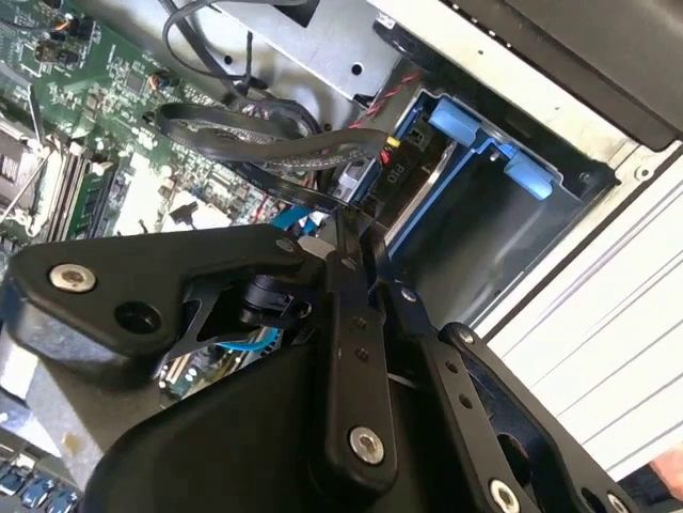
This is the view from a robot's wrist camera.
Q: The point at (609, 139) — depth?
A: 12.5 centimetres
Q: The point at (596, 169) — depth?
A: 13.5 centimetres
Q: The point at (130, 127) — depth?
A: 30.9 centimetres
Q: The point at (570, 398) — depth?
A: 35.7 centimetres
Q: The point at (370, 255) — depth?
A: 14.4 centimetres
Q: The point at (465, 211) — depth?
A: 26.6 centimetres
